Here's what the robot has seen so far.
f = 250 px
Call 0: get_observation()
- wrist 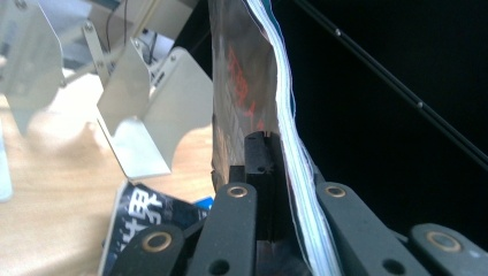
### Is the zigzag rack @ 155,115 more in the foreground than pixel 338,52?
yep

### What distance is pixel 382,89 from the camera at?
108.8 centimeters

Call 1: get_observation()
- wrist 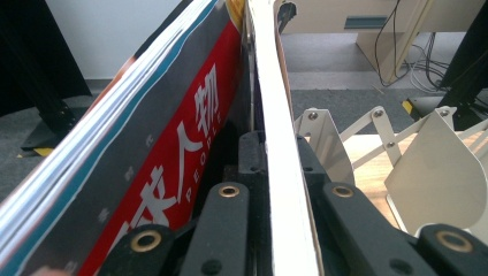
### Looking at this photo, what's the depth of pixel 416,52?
164.4 centimeters

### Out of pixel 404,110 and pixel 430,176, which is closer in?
pixel 430,176

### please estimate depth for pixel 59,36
121.3 centimeters

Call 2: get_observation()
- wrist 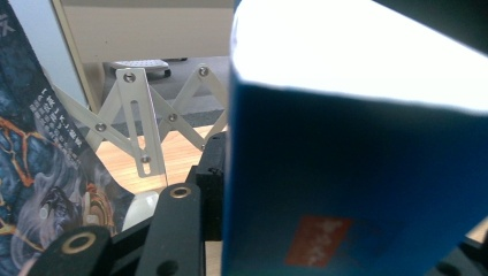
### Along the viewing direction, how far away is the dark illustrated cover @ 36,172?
16.0 centimeters

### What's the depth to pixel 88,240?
6.0 centimeters

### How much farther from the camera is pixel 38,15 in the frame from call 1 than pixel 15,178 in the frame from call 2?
97.9 centimeters

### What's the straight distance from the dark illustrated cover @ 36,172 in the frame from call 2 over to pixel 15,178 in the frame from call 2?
1.7 centimeters

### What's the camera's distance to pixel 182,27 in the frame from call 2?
128.3 centimeters

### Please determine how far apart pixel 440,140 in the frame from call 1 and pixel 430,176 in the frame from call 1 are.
4.0 centimeters

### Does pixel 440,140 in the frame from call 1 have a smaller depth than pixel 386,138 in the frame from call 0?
yep

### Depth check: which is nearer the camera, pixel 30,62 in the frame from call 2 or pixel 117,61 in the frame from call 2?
pixel 30,62 in the frame from call 2

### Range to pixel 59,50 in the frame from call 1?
126.6 centimeters

